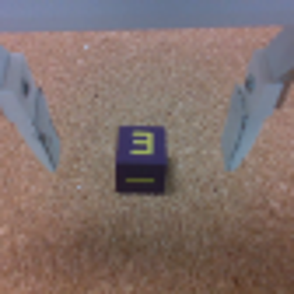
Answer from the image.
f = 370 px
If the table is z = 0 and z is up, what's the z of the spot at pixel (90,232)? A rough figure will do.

Roughly 0 centimeters.

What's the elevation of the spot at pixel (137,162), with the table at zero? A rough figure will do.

Roughly 3 centimeters.

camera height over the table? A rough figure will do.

Roughly 22 centimeters.

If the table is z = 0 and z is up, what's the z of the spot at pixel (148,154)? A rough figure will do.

Roughly 3 centimeters.

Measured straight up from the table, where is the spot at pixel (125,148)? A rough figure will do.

Roughly 3 centimeters.

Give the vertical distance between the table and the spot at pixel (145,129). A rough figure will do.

Roughly 3 centimeters.

